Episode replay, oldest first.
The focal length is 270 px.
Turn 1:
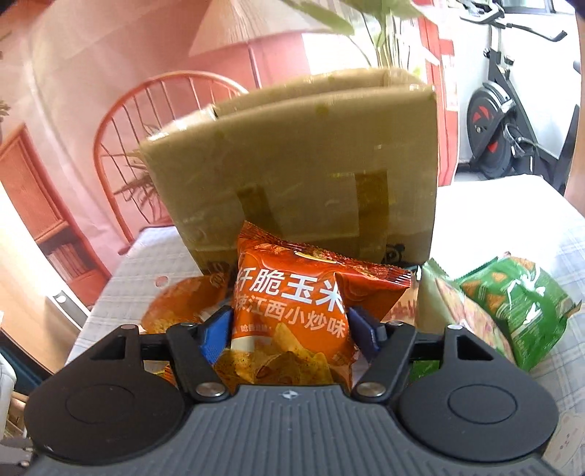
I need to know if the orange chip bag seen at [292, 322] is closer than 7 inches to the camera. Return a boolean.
true

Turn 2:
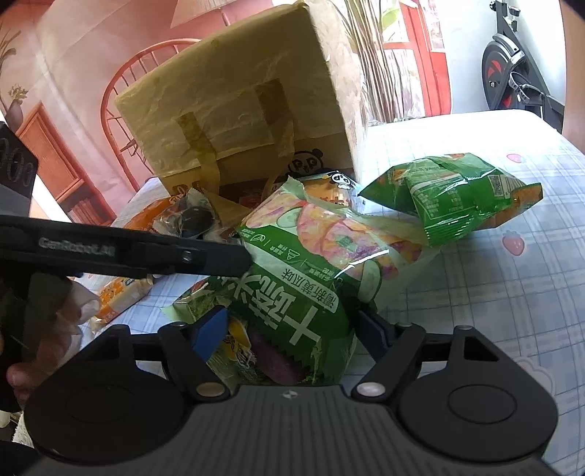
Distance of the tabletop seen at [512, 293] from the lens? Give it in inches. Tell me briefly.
I'd say 6.3 inches.

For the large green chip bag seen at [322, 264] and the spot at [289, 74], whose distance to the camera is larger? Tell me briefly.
The spot at [289, 74] is deeper.

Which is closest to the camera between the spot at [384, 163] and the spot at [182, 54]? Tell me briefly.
The spot at [182, 54] is closer to the camera.

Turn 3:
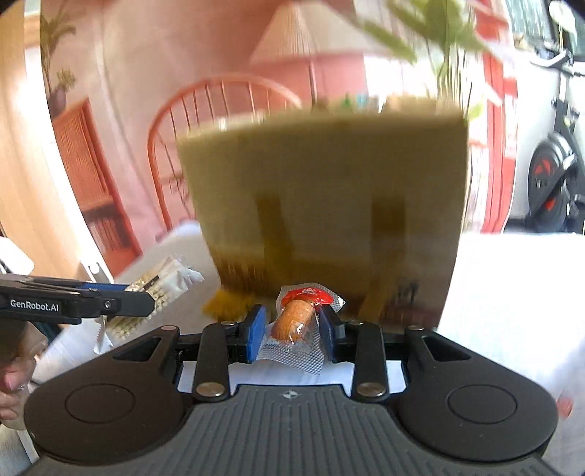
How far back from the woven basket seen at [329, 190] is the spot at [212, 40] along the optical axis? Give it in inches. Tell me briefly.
My estimate is 7.9 inches.

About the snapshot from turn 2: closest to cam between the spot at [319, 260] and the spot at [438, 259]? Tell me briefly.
The spot at [319, 260], I think.

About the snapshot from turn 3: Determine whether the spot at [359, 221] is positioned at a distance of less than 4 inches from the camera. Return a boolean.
false

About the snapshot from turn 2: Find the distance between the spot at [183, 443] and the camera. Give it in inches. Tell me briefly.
Estimated at 1.5 inches.

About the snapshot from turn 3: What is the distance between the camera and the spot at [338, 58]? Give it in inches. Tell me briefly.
I'd say 16.9 inches.

